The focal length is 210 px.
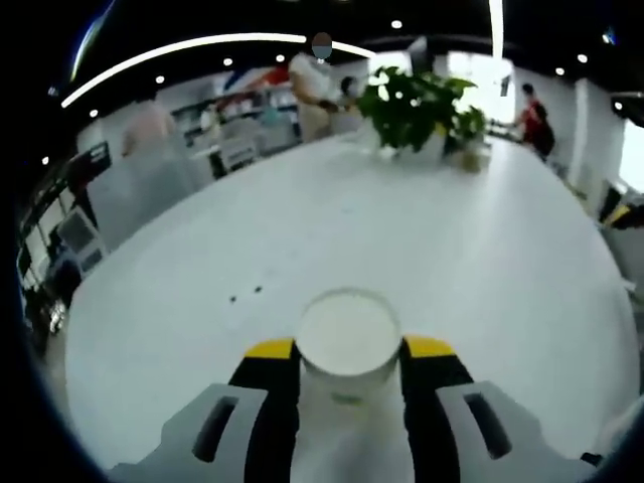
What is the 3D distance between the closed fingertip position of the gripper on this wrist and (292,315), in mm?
97

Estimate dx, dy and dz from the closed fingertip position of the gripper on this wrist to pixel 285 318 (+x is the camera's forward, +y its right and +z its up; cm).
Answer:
(7.9, -5.7, -2.1)

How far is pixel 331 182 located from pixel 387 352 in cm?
45.2

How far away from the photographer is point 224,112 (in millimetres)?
3355

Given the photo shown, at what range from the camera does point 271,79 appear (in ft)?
12.37

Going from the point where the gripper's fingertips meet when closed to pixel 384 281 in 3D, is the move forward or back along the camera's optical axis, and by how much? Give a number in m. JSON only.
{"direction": "forward", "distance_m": 0.108}

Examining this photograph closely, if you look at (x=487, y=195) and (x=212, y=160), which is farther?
(x=212, y=160)

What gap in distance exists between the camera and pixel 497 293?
195mm

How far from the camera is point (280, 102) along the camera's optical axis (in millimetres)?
4159

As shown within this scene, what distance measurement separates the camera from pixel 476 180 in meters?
0.46

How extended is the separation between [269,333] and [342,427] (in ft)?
0.37

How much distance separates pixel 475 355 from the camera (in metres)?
0.15

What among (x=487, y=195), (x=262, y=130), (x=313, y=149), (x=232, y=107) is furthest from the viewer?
(x=232, y=107)

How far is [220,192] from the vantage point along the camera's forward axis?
1.810 ft

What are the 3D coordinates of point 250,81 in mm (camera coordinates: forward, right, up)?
(3445, -2160, 3825)

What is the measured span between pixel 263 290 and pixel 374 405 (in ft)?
0.57

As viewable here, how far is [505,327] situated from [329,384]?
18.6cm

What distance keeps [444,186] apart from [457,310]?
33.2 centimetres

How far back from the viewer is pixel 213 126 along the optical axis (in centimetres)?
290.4

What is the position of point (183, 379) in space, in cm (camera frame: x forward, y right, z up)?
(13.8, -16.1, -13.3)

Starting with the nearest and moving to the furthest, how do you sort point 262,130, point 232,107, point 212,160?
1. point 212,160
2. point 262,130
3. point 232,107

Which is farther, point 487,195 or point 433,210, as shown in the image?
point 487,195

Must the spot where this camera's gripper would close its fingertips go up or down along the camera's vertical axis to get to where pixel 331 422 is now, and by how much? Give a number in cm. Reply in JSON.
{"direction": "down", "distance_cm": 7.9}

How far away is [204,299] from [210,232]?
0.601ft

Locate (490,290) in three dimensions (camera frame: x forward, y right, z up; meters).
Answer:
(0.200, 0.167, -0.049)

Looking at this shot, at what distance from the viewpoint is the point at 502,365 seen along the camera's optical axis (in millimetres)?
130

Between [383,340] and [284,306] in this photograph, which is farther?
[284,306]
